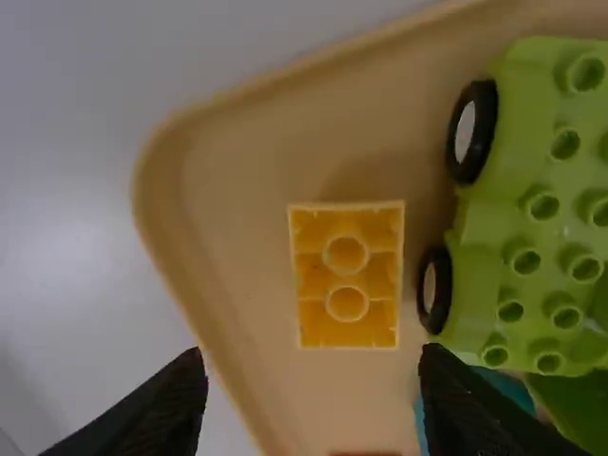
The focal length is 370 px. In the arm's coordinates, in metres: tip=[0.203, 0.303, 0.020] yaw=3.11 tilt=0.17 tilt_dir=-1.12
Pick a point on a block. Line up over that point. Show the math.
Block: at (347, 244)
Spot straight below the gripper: (319, 322)
Gap right in the image: about 0.008 m
Gap up in the image: about 0.025 m
Image right, in the arm's axes = (cos(yaw), sin(yaw)) = (cos(3.11), sin(3.11)) = (-1.000, 0.032)
Image up, in the arm's axes = (-sin(yaw), cos(yaw)) = (-0.032, -1.000)
Move = gap right * image right + gap up * image up = 0.008 * (-1.000, 0.032) + 0.025 * (-0.032, -1.000) = (-0.009, -0.025) m
Goal = tip + move = (0.203, 0.303) + (-0.009, -0.025) = (0.194, 0.278) m
Distance to move = sqrt((-0.009)^2 + (-0.025)^2) = 0.027 m
Lined up before the move (within 0.02 m)? 0.027 >= 0.02, so no
